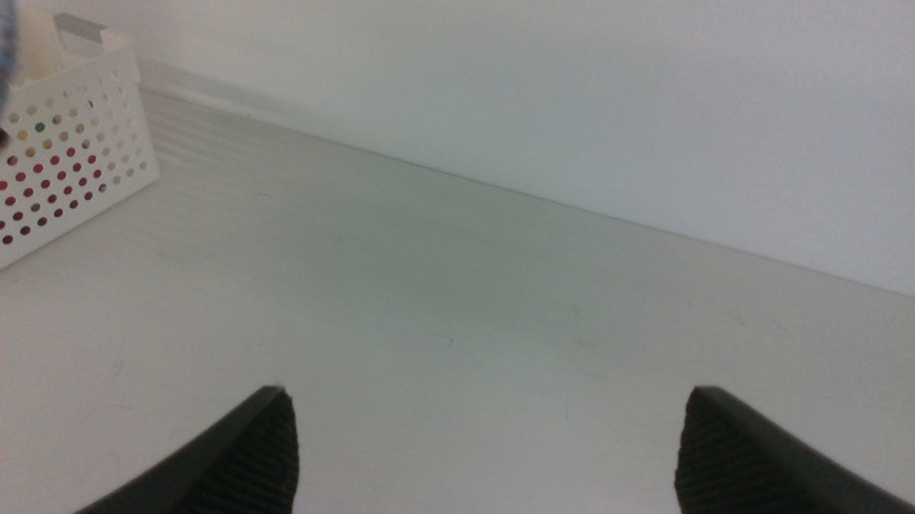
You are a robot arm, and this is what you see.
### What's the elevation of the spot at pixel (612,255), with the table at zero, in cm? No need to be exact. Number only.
0

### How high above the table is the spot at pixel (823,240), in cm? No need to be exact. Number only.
3

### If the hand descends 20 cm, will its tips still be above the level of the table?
yes

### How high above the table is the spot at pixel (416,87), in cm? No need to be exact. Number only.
9

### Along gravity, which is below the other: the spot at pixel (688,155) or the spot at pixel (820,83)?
spot at pixel (688,155)

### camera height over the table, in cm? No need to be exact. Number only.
38

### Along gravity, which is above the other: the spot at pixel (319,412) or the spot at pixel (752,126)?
spot at pixel (752,126)

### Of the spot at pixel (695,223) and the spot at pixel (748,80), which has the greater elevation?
spot at pixel (748,80)

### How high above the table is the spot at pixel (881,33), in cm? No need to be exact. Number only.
21

